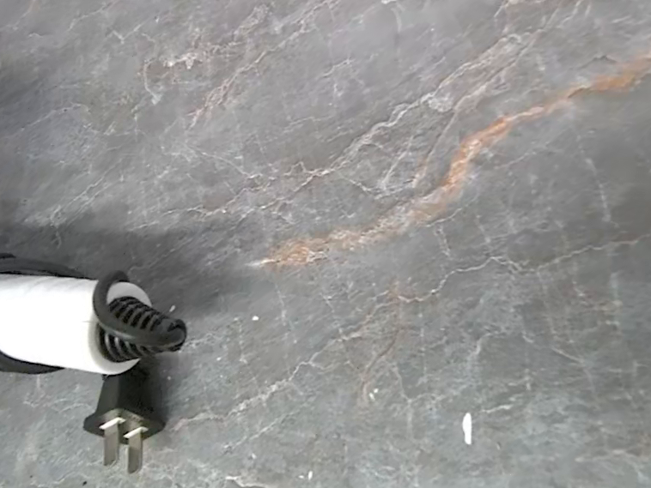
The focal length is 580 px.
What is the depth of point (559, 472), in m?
0.177
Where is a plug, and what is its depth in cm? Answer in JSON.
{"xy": [124, 420], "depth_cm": 24.0}
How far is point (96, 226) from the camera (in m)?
0.293
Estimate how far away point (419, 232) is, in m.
0.217
